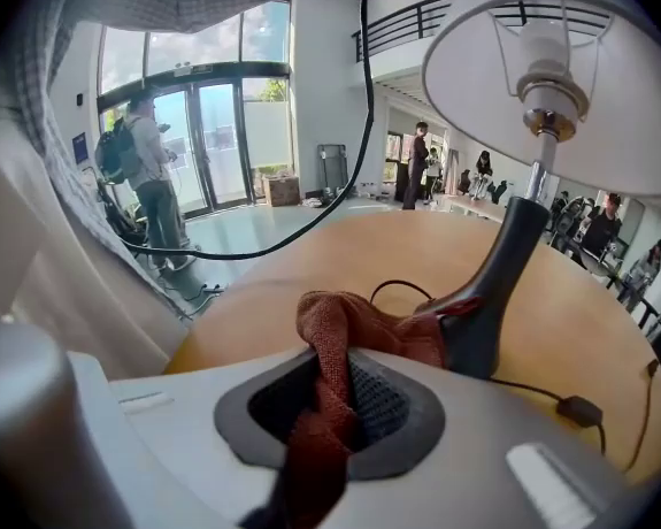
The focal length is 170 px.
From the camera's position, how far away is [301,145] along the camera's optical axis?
113.64 inches

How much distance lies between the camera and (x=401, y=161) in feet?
13.719

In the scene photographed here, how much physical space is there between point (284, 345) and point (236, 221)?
2.896 metres

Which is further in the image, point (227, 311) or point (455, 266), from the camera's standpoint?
point (455, 266)

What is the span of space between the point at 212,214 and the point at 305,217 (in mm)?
1870

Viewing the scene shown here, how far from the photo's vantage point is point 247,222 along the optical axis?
8.108ft

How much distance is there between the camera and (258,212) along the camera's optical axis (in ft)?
9.342

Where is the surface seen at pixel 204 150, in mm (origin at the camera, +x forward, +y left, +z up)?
(2304, 2226, 1997)

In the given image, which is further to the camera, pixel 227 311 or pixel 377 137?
pixel 377 137

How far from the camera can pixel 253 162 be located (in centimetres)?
287.0

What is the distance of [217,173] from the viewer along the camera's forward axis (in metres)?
2.633

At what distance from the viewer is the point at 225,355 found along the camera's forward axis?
0.435ft

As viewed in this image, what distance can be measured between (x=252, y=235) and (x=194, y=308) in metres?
1.255

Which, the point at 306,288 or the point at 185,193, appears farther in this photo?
the point at 185,193

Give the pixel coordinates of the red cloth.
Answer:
[330,342]

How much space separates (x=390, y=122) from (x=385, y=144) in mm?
641

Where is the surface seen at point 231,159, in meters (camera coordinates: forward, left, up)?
(2.636, 1.820, 1.922)

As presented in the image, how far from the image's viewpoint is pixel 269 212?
111.48 inches
